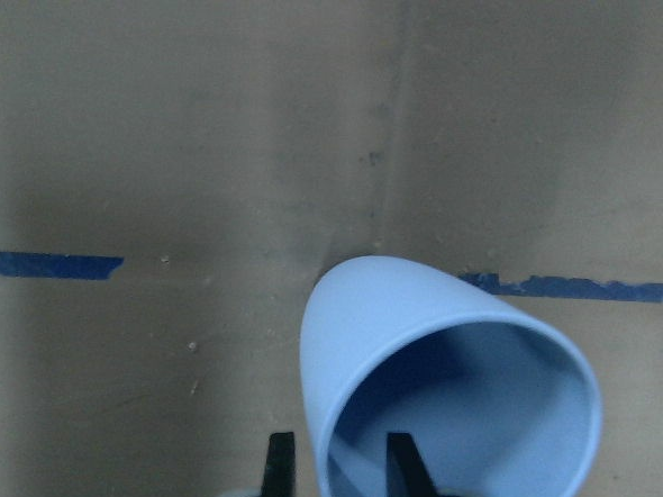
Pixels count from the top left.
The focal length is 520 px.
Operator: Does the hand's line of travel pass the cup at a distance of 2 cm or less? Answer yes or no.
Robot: no
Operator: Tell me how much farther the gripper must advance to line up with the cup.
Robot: approximately 1.9 cm
